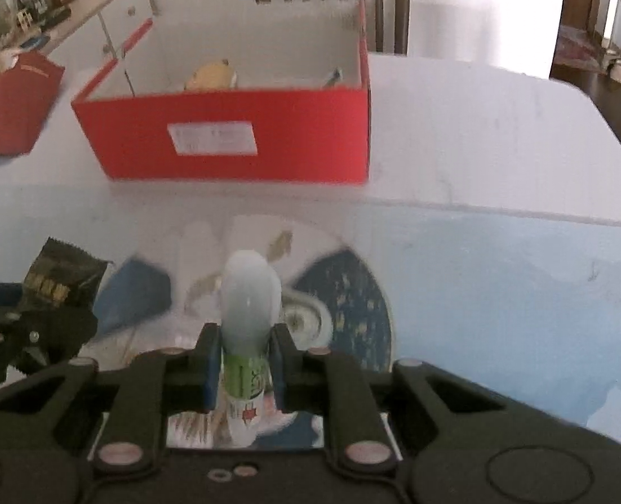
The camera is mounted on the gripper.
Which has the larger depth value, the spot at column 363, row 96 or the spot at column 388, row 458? the spot at column 363, row 96
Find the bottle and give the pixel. column 250, row 295
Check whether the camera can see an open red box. yes
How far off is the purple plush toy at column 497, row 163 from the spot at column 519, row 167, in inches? not in view
